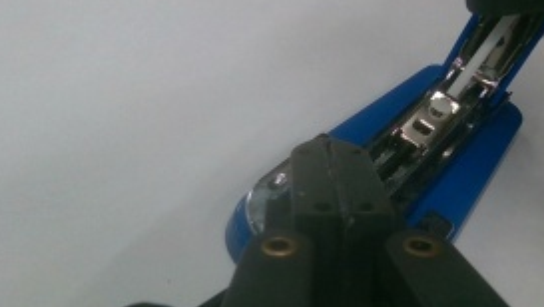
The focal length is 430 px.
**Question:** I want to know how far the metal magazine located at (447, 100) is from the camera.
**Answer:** Roughly 5.9 in

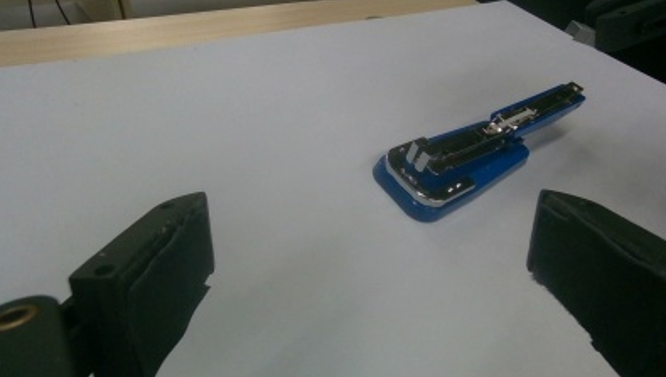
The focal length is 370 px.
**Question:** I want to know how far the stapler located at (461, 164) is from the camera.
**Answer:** Roughly 9.7 in

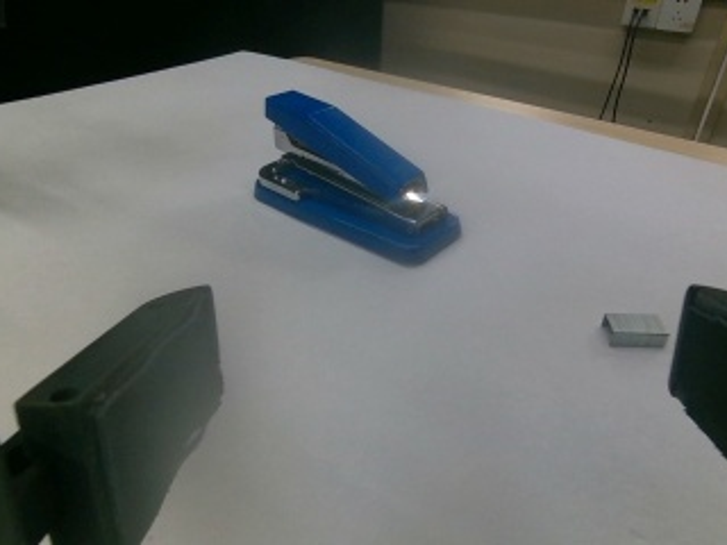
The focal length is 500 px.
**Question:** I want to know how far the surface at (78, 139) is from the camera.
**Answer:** Roughly 16.3 in

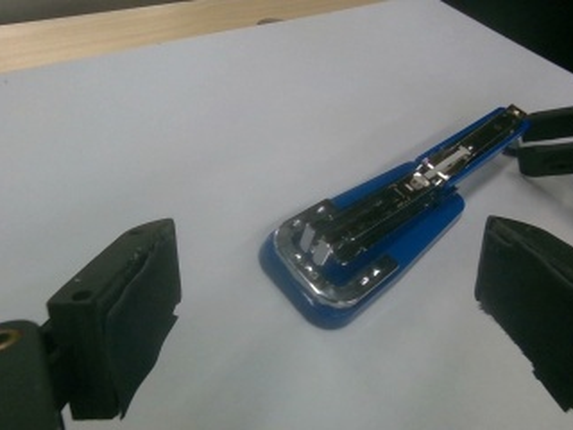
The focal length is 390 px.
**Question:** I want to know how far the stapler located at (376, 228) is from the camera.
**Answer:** Roughly 7.5 in

